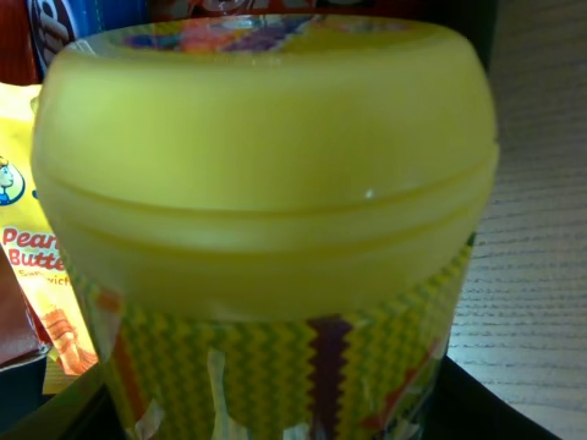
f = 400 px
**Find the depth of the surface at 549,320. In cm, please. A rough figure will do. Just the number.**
16

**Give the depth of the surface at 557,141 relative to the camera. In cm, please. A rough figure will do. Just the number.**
14

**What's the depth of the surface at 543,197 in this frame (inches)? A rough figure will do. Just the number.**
6

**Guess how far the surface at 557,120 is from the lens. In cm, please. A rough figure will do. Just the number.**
14

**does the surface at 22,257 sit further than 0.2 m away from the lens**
no

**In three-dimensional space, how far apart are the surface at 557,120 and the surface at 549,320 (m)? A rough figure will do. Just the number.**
0.08

